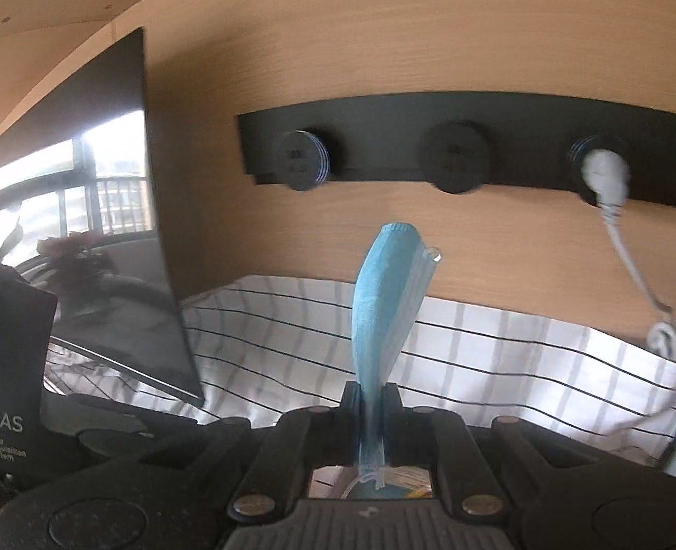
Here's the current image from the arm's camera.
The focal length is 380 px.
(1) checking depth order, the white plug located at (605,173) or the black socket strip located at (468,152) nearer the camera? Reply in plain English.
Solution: Comparing how far the white plug located at (605,173) and the black socket strip located at (468,152) are from the camera, the nearer is the white plug.
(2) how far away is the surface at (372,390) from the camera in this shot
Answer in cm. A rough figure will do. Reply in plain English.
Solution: The depth of the surface at (372,390) is 11 cm.
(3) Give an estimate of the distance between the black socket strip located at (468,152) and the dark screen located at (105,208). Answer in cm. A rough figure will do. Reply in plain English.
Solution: The actual distance between the black socket strip located at (468,152) and the dark screen located at (105,208) is close to 37 cm.
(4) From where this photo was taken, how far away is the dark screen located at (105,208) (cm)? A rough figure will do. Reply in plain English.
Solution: The depth of the dark screen located at (105,208) is 37 cm.
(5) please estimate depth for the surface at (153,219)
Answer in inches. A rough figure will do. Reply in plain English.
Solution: In camera coordinates, the surface at (153,219) has a depth of 14 in.
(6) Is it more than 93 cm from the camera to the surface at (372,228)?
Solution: no
